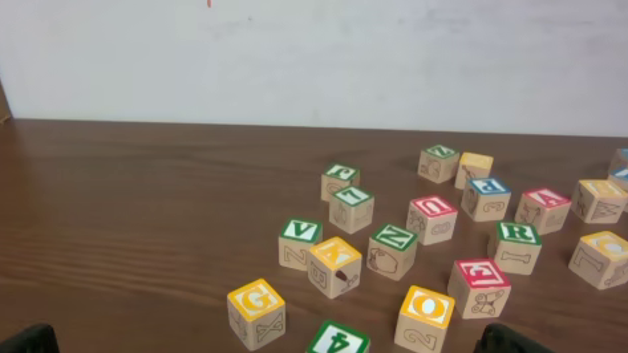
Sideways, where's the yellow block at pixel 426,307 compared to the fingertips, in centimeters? right by 10.7
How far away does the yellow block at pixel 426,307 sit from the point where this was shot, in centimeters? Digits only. 28.0
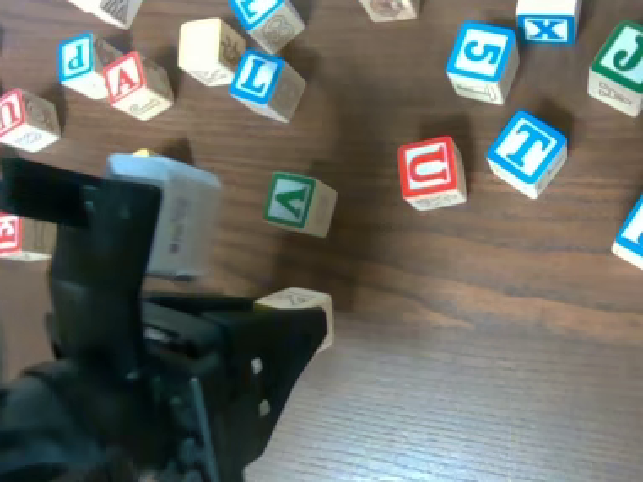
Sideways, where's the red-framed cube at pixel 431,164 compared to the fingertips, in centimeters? right by 1.6
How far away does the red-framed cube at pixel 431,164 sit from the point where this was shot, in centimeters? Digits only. 29.0
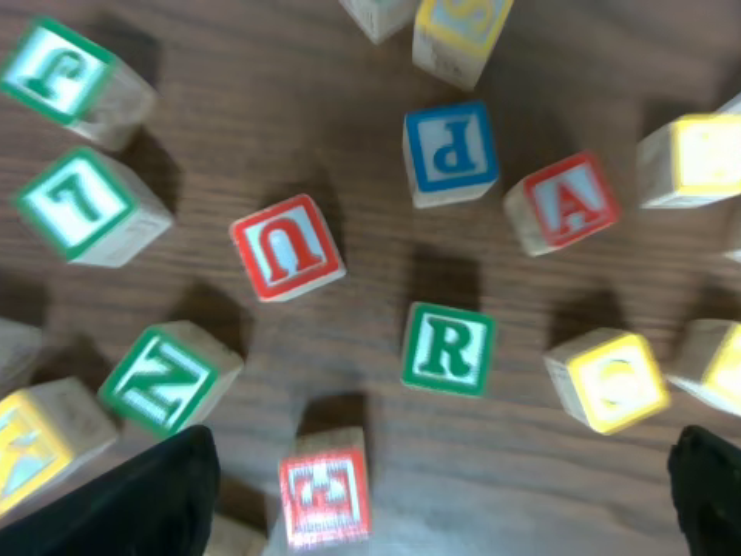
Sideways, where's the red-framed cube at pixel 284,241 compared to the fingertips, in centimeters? left by 5.4
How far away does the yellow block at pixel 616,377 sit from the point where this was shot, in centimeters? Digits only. 18.6
